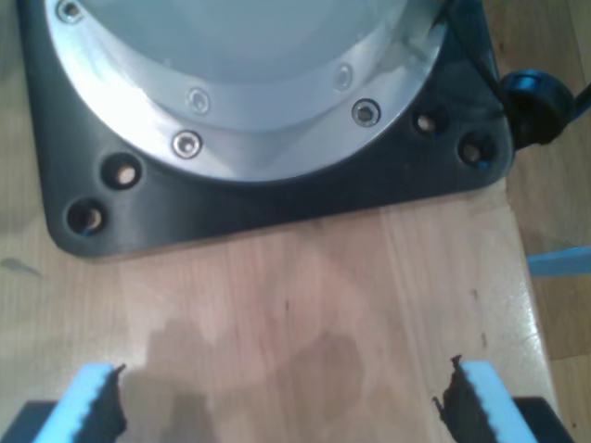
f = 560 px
**Question:** Tell me the distance from the viewpoint to the surface at (x=9, y=171). A rough figure will do.
**Answer:** The surface at (x=9, y=171) lies at roughly 18 centimeters from the camera.

**Question:** For this image, determine the depth of the black arm base plate at (x=276, y=197). A rough figure will do.
**Answer:** From where the picture was taken, the black arm base plate at (x=276, y=197) is about 16 centimeters away.

**Question:** farther from camera: the surface at (x=570, y=351) or the surface at (x=315, y=217)?
**Answer:** Comparing the surface at (x=570, y=351) with the surface at (x=315, y=217), the object at greater depth is the surface at (x=570, y=351).

**Question:** Distance, the surface at (x=570, y=351) to the black arm base plate at (x=276, y=197)? A rough figure will do.
**Answer:** The actual distance between the surface at (x=570, y=351) and the black arm base plate at (x=276, y=197) is close to 94 centimeters.

**Question:** Quick one: depth of the surface at (x=172, y=346)? A rough figure will do.
**Answer:** Seen from the camera, the surface at (x=172, y=346) lies at a depth of 18 centimeters.

